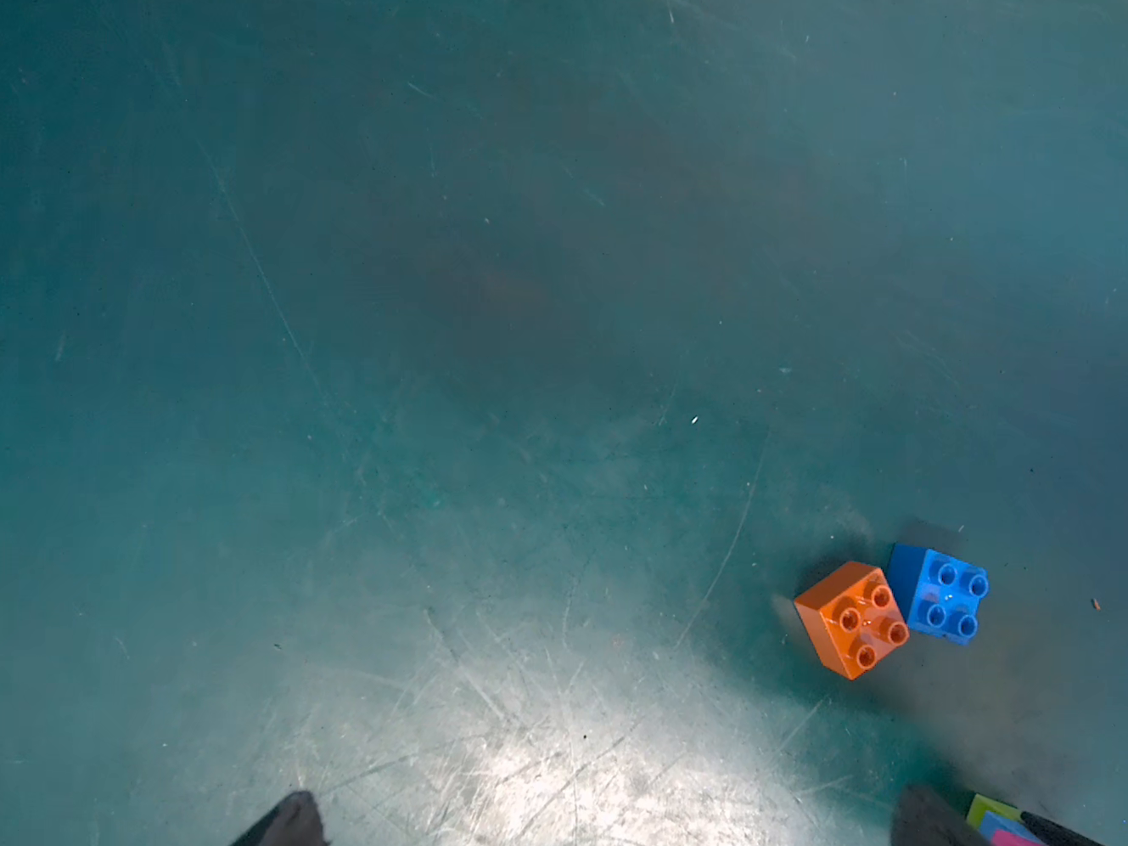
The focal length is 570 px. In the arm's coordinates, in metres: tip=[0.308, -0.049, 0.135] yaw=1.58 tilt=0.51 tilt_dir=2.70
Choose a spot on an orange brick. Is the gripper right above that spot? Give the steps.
Orange brick: pixel (856, 628)
Going straight down, the gripper lands at: (531, 598)
Offset right in the picture ≈ 0.124 m
Offset up in the picture ≈ -0.014 m
Picture right, in the arm's axes = (cos(yaw), sin(yaw)) = (cos(1.58), sin(1.58)) = (-0.009, 1.000)
Picture up, in the arm's axes = (-sin(yaw), cos(yaw)) = (-1.000, -0.009)
Move = offset right · picture right + offset up · picture up = 0.124 · (-0.009, 1.000) + (-0.014) · (-1.000, -0.009) = (0.013, 0.124) m
Goal = tip + move = (0.308, -0.049) + (0.013, 0.124) = (0.321, 0.075) m
Length of the move = √(0.013² + 0.124²) = 0.125 m
Lined up (within 0.02 m)? 0.125 ≥ 0.02, so no
